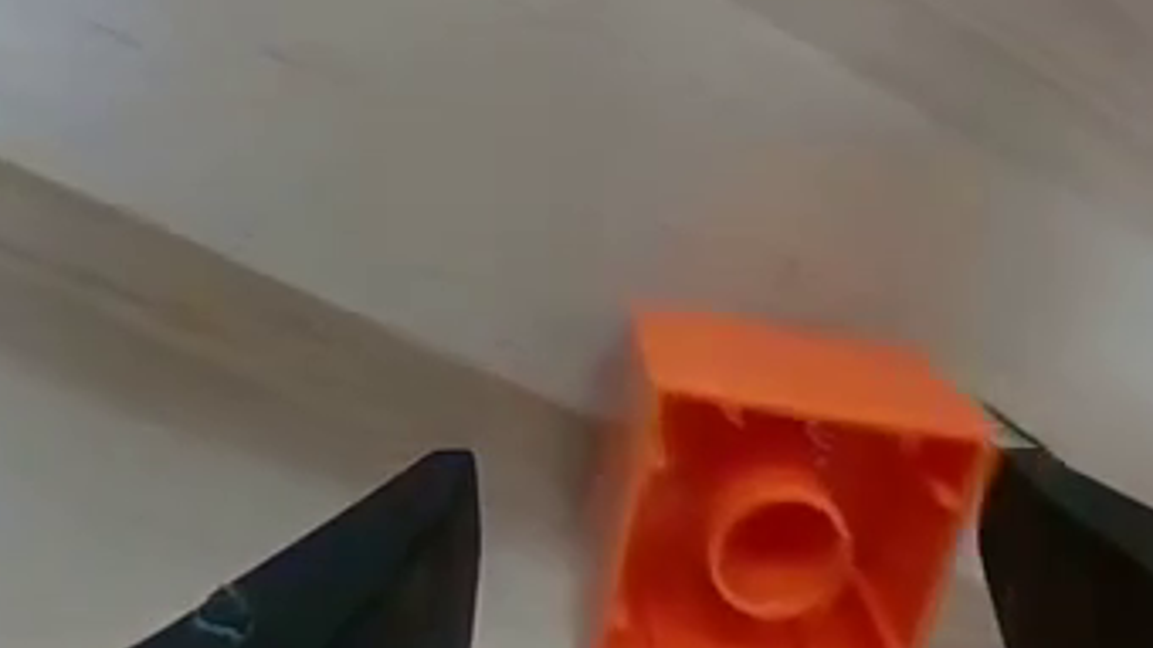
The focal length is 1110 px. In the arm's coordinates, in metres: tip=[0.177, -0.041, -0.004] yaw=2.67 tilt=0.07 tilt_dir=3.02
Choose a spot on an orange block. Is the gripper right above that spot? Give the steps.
Orange block: at (798, 459)
Where the gripper would land: (758, 504)
Gap right in the picture ~ 0.003 m
Gap up in the picture ~ 0.008 m
Picture right, in the arm's axes = (cos(yaw), sin(yaw)) = (cos(2.67), sin(2.67)) = (-0.891, 0.454)
Picture up, in the arm's axes = (-sin(yaw), cos(yaw)) = (-0.454, -0.891)
Move = gap right * picture right + gap up * picture up = 0.003 * (-0.891, 0.454) + 0.008 * (-0.454, -0.891) = (-0.006, -0.006) m
New position = tip + move = (0.177, -0.041) + (-0.006, -0.006) = (0.171, -0.047) m
Length of the move = sqrt((-0.006)**2 + (-0.006)**2) = 0.008 m
Lined up (within 0.02 m)? 0.008 < 0.02, so yes
